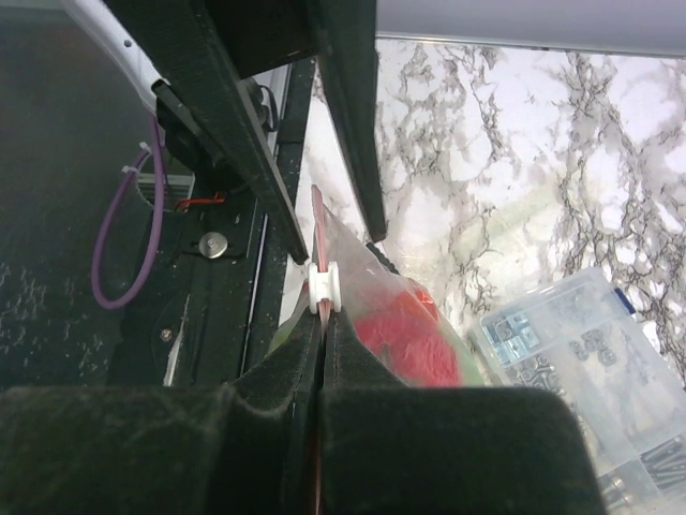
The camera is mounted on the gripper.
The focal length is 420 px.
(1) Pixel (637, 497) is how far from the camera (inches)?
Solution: 13.6
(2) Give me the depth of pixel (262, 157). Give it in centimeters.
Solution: 12.3
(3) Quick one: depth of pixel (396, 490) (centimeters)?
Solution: 2.9
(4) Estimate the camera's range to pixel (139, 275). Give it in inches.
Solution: 15.7
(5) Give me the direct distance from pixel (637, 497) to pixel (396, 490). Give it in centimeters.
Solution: 43.4
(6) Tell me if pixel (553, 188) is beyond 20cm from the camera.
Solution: yes
